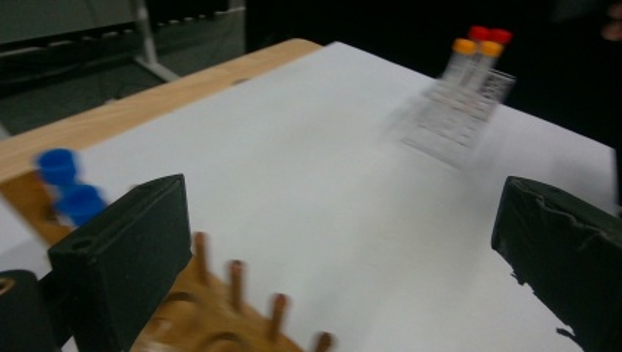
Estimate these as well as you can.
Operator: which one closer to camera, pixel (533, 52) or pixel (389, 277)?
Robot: pixel (389, 277)
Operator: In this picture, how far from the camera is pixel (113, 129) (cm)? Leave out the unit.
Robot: 39.0
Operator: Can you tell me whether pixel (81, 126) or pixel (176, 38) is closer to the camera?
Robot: pixel (81, 126)
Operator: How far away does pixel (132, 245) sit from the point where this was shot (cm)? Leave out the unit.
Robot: 6.4
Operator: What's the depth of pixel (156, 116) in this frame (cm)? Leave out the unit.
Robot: 42.2
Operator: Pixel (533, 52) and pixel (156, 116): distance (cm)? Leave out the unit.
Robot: 83.0
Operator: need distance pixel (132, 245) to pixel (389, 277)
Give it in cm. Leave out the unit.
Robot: 23.7
